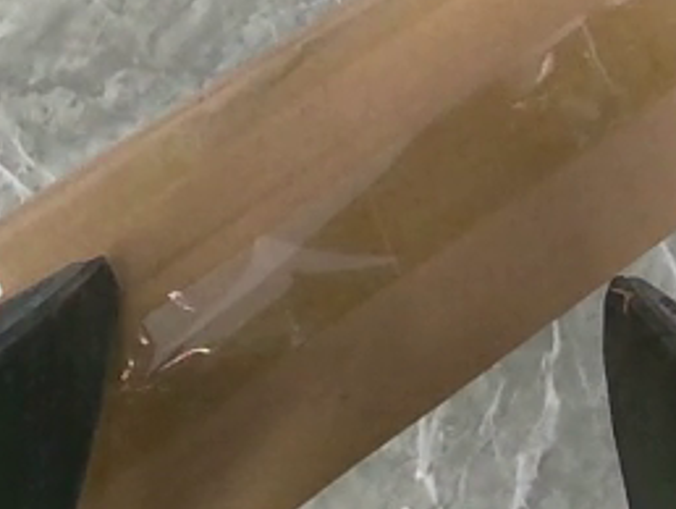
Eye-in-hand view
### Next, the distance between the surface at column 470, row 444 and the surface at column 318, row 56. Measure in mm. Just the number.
210

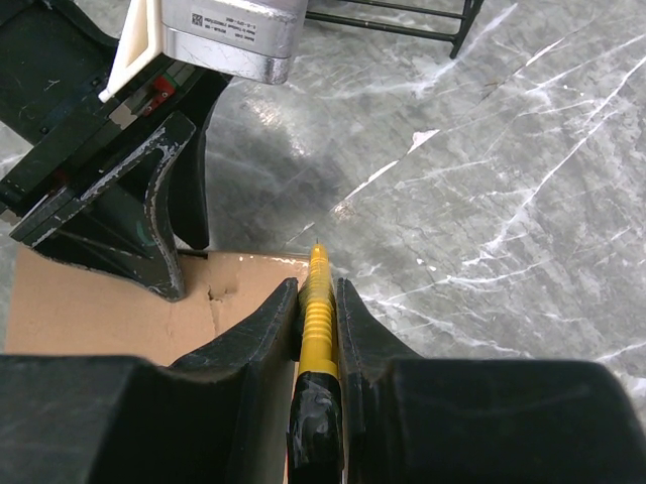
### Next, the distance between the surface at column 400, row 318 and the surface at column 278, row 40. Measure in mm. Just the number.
213

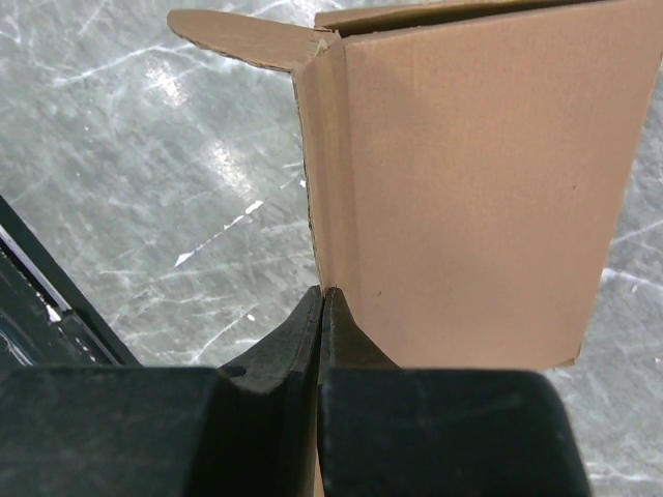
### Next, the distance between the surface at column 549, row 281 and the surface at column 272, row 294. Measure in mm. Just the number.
243

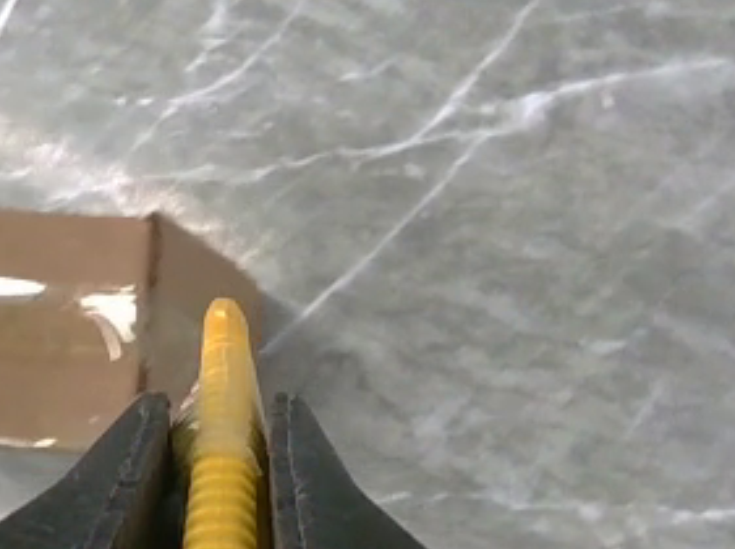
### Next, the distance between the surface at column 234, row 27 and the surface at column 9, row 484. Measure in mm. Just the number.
223

